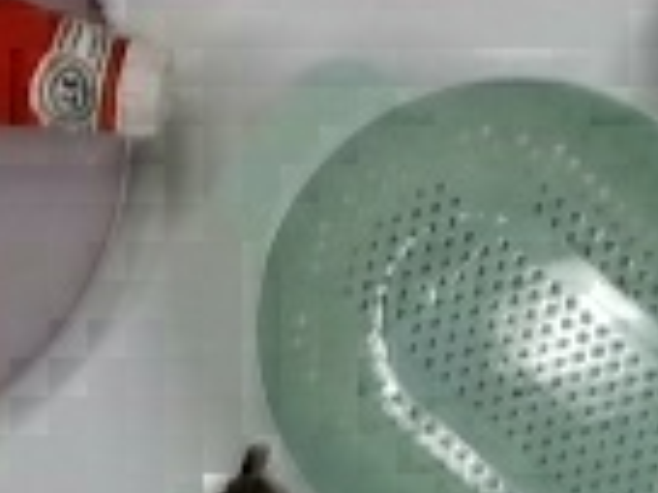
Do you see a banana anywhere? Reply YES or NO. NO
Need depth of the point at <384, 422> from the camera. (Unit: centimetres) 54.4
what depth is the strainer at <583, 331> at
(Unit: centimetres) 55.3
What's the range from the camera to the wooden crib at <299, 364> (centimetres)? wooden crib not visible
